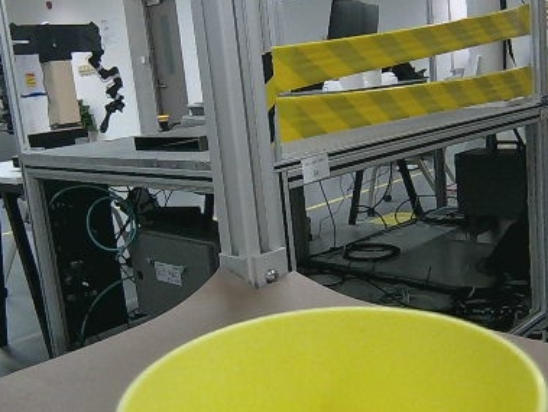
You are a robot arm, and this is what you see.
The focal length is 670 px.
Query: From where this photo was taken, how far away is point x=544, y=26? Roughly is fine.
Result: 2.09 meters
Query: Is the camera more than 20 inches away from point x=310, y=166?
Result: yes
